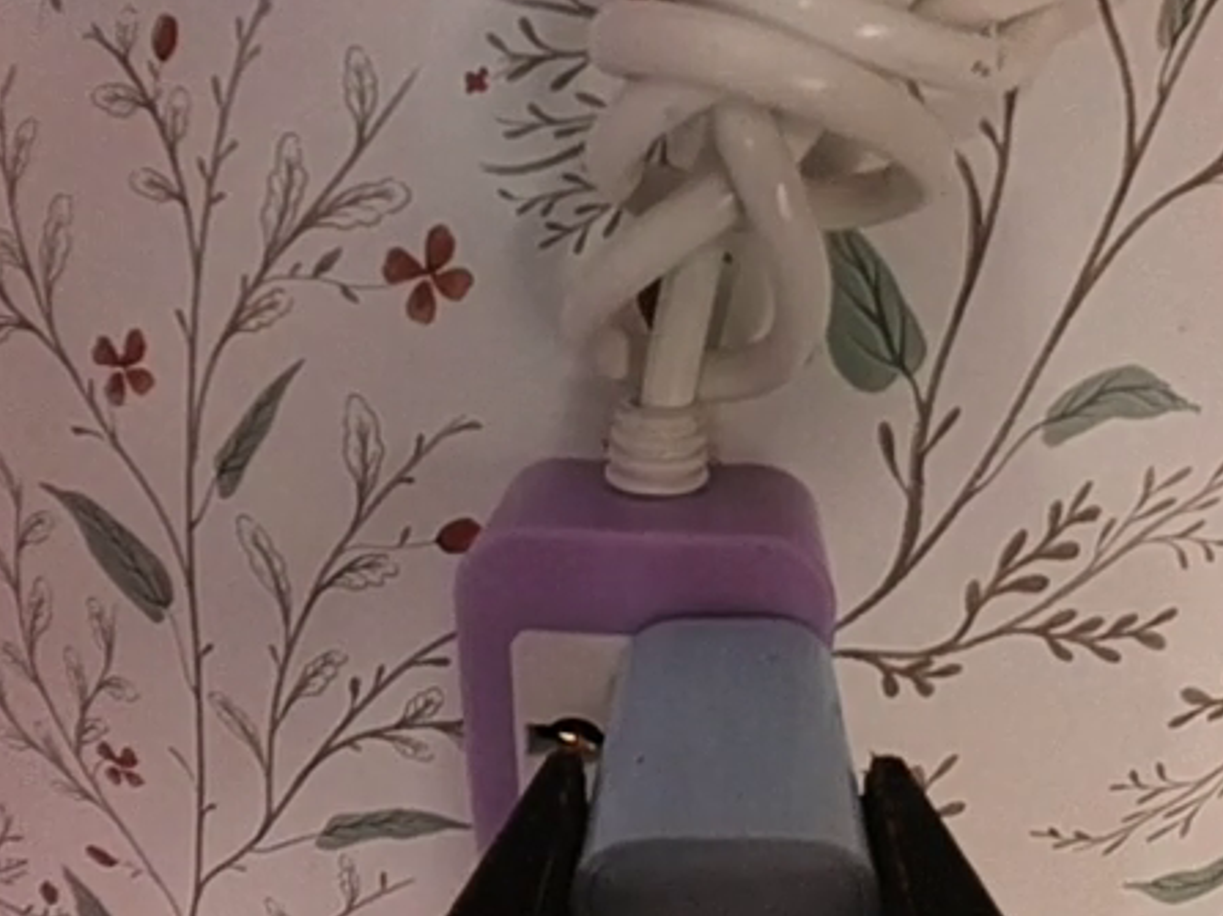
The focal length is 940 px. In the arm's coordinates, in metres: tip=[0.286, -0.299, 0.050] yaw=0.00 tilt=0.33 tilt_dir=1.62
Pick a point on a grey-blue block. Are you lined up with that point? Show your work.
Grey-blue block: pixel (717, 799)
Going straight down, the gripper lands at: (727, 804)
Gap right in the image: about 0.000 m
Gap up in the image: about 0.013 m
Image right, in the arm's axes = (cos(yaw), sin(yaw)) = (cos(0.00), sin(0.00)) = (1.000, 0.000)
Image up, in the arm's axes = (-sin(yaw), cos(yaw)) = (0.000, 1.000)
Move = gap right * image right + gap up * image up = 0.000 * (1.000, 0.000) + 0.013 * (0.000, 1.000) = (0.000, 0.013) m
Goal = tip + move = (0.286, -0.299) + (0.000, 0.013) = (0.286, -0.286) m
Length of the move = sqrt(0.000^2 + 0.013^2) = 0.013 m
Lined up (within 0.02 m)? 0.013 < 0.02, so yes
